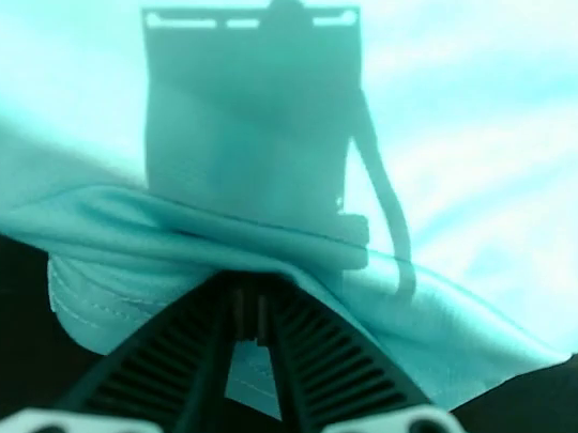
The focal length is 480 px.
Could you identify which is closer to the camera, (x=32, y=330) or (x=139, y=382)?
(x=139, y=382)

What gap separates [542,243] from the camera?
119mm

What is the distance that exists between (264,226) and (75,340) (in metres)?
0.074

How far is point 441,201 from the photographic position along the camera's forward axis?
0.113 m

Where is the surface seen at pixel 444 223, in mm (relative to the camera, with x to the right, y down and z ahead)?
(37, 2, 115)

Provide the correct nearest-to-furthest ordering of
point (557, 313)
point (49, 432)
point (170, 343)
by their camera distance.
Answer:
1. point (49, 432)
2. point (170, 343)
3. point (557, 313)

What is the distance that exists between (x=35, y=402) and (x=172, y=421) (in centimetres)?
10.6

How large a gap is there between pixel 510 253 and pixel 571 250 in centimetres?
1.5

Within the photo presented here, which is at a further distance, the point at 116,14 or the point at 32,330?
the point at 32,330

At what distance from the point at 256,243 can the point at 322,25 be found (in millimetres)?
51

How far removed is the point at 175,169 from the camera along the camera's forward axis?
10.7cm

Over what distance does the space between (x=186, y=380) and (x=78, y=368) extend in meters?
0.078

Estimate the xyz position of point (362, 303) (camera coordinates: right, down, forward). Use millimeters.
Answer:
(19, 22, 124)

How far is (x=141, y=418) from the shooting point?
81 mm

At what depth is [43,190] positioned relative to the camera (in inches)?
4.18

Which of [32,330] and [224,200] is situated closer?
[224,200]

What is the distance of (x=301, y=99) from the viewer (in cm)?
10.1

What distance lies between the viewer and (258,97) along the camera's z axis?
101 millimetres

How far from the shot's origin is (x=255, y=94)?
0.101 meters

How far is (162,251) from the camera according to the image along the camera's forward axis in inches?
4.54

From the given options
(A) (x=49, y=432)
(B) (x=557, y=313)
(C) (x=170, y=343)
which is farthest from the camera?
(B) (x=557, y=313)

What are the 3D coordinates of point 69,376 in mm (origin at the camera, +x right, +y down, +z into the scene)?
(-70, 51, 154)
